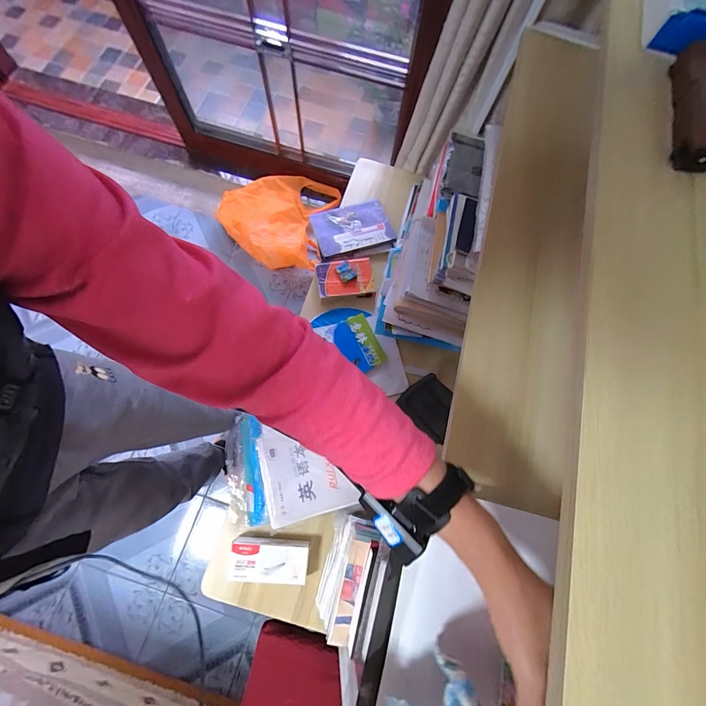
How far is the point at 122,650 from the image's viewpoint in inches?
40.36

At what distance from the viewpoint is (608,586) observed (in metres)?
0.17

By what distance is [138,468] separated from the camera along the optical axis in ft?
2.37

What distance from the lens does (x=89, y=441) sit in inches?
19.29

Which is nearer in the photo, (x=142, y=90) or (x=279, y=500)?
(x=279, y=500)

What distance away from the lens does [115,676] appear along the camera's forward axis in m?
0.93

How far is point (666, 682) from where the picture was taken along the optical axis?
154 mm

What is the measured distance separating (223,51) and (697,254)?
2202 millimetres

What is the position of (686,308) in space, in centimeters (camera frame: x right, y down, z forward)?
(22.9, -3.0, 22.3)

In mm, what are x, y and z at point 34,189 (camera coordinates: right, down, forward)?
(-154, -79, 158)

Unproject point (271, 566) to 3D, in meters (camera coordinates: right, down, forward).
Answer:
(-0.165, 0.433, 0.660)

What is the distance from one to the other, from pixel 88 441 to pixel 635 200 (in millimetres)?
695

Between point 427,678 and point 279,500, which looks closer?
point 427,678

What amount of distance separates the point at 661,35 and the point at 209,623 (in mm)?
1562

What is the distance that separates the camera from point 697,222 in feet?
0.78

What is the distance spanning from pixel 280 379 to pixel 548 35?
2.665 ft

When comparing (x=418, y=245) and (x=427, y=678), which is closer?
(x=427, y=678)

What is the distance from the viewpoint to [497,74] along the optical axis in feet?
2.17

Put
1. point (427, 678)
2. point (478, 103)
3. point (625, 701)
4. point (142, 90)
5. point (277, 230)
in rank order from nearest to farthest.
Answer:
point (625, 701)
point (427, 678)
point (478, 103)
point (277, 230)
point (142, 90)

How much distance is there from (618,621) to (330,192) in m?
1.56

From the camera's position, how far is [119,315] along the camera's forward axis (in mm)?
189

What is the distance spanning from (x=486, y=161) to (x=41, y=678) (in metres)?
1.71

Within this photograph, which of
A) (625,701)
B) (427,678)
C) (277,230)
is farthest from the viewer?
(277,230)
